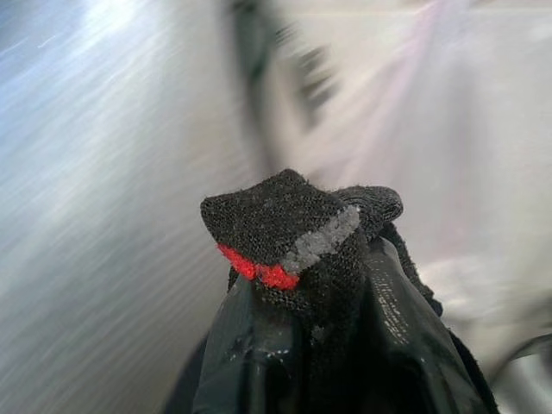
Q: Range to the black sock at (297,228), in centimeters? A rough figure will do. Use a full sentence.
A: The camera sees the black sock at (297,228) at a depth of 6 centimeters.
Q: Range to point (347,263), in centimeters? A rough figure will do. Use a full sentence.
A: The camera sees point (347,263) at a depth of 6 centimeters.
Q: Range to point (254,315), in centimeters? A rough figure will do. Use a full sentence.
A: The camera sees point (254,315) at a depth of 6 centimeters.
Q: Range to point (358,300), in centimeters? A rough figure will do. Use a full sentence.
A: The camera sees point (358,300) at a depth of 6 centimeters.
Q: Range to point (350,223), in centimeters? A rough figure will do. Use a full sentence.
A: The camera sees point (350,223) at a depth of 6 centimeters.
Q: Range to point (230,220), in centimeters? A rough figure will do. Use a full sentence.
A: The camera sees point (230,220) at a depth of 7 centimeters.
